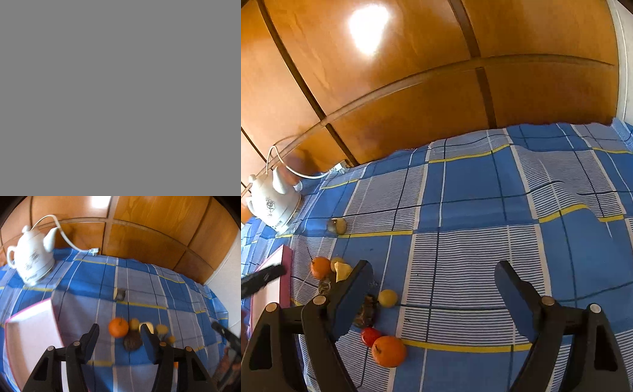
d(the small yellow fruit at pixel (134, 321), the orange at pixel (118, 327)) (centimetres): 4.3
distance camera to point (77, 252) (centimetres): 33.2
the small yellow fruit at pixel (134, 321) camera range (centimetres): 20.2
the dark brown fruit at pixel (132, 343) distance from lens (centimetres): 17.2
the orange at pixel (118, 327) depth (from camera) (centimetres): 17.6
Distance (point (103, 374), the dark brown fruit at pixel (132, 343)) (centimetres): 8.6
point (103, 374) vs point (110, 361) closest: point (103, 374)
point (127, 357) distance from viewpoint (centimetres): 17.1
